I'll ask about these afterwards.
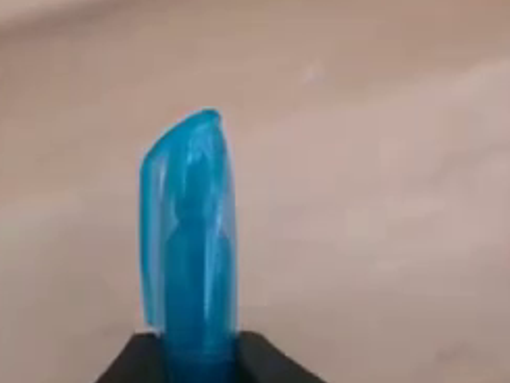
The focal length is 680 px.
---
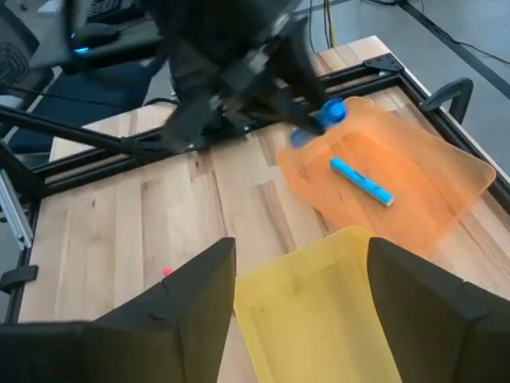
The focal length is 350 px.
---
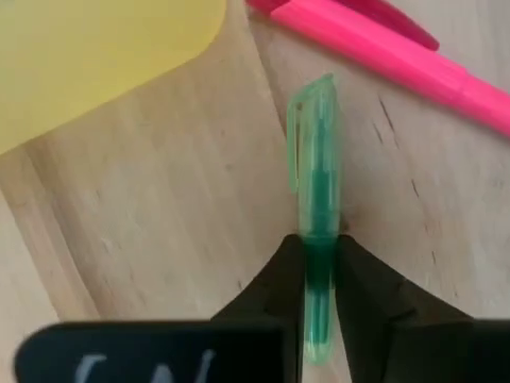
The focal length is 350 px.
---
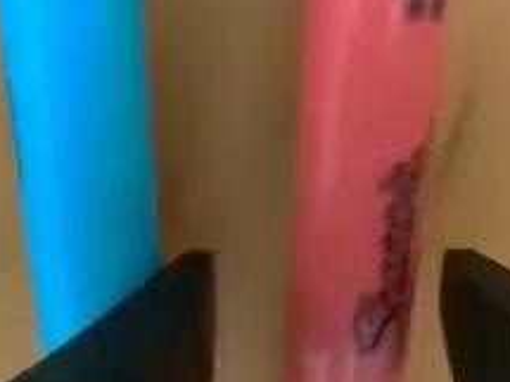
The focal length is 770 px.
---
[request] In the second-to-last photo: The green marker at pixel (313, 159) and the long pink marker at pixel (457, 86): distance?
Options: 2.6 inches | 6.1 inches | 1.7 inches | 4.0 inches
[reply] 1.7 inches
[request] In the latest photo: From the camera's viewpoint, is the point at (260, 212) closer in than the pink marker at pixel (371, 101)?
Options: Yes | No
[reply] No
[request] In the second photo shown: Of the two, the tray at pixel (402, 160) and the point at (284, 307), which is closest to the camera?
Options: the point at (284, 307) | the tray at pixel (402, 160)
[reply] the point at (284, 307)
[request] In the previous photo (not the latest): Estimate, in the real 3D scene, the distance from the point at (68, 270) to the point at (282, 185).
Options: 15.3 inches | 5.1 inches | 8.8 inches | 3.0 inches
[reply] 3.0 inches
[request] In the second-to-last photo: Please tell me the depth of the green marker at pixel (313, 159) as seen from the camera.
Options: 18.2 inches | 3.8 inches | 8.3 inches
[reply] 3.8 inches
